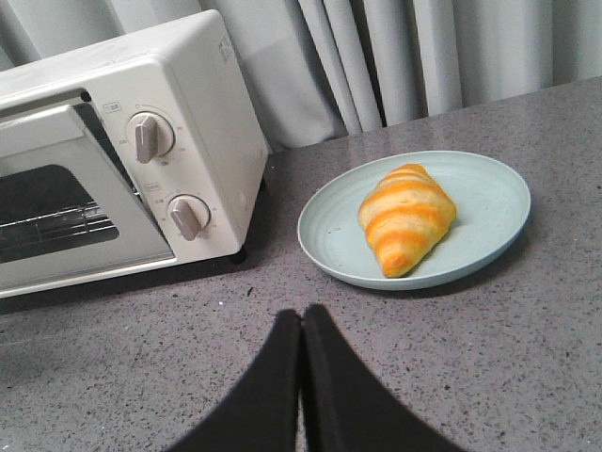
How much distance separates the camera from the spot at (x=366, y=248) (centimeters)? 40.9
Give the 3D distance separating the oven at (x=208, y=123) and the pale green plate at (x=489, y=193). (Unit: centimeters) 25.9
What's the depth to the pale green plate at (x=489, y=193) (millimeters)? 419
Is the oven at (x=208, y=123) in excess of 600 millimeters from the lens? no
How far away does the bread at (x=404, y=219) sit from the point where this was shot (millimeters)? 369
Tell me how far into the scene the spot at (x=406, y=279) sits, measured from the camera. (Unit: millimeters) 328
